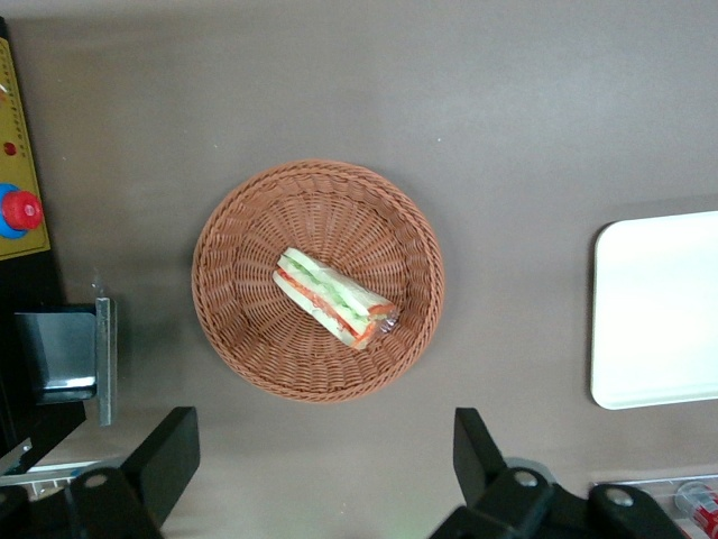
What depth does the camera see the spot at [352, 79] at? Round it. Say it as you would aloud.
Fifty-one centimetres.
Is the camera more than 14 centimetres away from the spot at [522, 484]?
Nope.
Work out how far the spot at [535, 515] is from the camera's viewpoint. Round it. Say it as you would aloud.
Nine centimetres.
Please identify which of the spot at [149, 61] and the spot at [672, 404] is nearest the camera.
The spot at [149, 61].
